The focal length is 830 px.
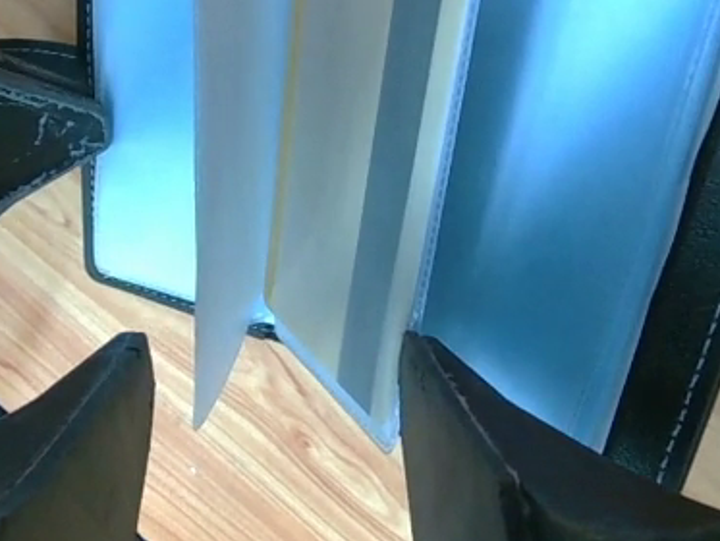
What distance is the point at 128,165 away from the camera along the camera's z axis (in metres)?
0.20

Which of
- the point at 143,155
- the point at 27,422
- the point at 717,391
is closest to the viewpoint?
the point at 27,422

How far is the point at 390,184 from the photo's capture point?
0.16 meters

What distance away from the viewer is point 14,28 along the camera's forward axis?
20.8cm

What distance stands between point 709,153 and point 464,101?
0.04 m

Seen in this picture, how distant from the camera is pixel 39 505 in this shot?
0.08 meters

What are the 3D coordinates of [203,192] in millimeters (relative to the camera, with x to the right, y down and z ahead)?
(-32, -16, 165)

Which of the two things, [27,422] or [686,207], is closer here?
[27,422]

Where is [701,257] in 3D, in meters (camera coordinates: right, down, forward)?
(0.059, -0.002, 0.151)

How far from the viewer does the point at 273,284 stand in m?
0.19

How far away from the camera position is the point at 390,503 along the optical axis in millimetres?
208

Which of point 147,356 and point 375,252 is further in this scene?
point 375,252

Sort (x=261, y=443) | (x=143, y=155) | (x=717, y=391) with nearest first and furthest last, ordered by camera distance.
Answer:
(x=717, y=391), (x=143, y=155), (x=261, y=443)

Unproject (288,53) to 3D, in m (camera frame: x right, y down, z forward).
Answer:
(-0.015, -0.045, 0.169)

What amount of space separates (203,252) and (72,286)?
0.08 meters

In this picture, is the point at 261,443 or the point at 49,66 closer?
the point at 49,66

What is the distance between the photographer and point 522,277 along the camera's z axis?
0.16m

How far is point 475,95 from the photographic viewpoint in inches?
6.12

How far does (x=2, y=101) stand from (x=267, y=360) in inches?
3.52

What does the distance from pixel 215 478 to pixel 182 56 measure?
4.64 inches

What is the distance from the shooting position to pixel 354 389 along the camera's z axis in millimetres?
180

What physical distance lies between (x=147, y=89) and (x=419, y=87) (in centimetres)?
7.0

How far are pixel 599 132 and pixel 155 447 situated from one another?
0.507 ft
